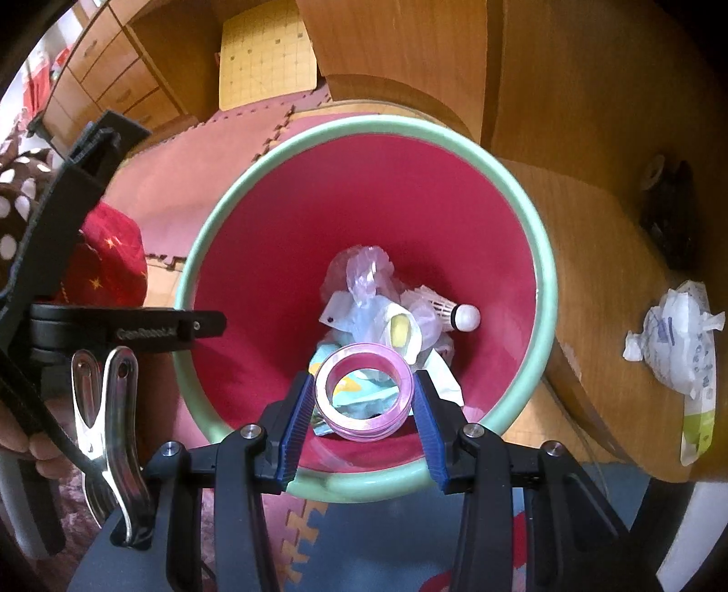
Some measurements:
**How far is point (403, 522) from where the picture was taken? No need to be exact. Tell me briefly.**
About 291mm from the camera.

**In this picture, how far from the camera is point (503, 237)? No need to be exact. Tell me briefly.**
Approximately 171mm.

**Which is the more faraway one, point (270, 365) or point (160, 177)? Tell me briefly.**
Farther: point (160, 177)

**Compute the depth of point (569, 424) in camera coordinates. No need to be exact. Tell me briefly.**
It's about 291mm away.

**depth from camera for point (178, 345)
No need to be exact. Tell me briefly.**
It's roughly 112mm from the lens.

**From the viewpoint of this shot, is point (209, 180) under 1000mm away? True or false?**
True

